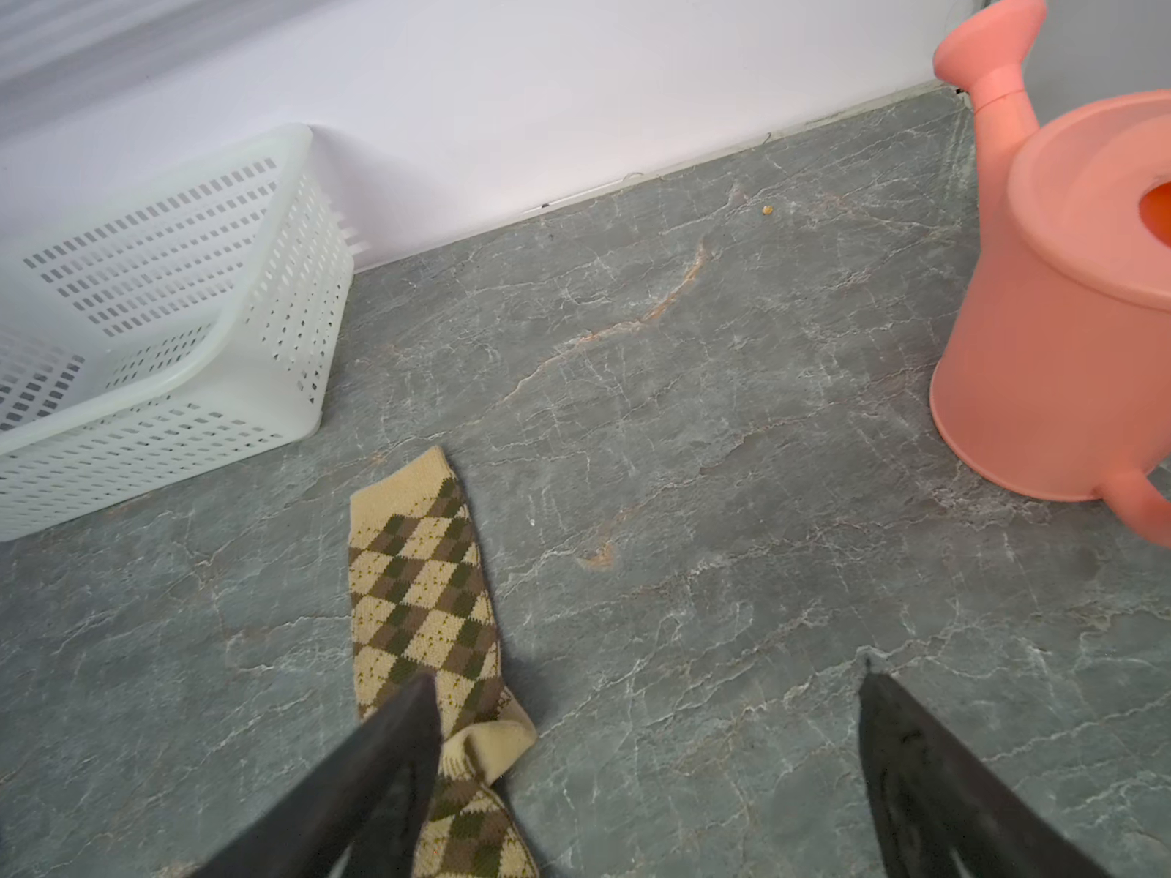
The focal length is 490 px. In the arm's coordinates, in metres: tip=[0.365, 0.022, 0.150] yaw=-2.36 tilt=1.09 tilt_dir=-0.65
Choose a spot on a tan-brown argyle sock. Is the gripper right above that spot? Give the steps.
Tan-brown argyle sock: at (424, 617)
Going straight down, the gripper lands at: (731, 753)
Gap right in the image ~ -0.156 m
Gap up in the image ~ 0.059 m
Image right, in the arm's axes = (cos(yaw), sin(yaw)) = (cos(-2.36), sin(-2.36)) = (-0.710, -0.704)
Image up, in the arm's axes = (-sin(yaw), cos(yaw)) = (0.704, -0.710)
Move = gap right * image right + gap up * image up = -0.156 * (-0.710, -0.704) + 0.059 * (0.704, -0.710) = (0.152, 0.068) m
New position = tip + move = (0.365, 0.022) + (0.152, 0.068) = (0.517, 0.090) m
Distance to move = sqrt(0.152**2 + 0.068**2) = 0.167 m
Lined up (within 0.02 m)? 0.167 >= 0.02, so no
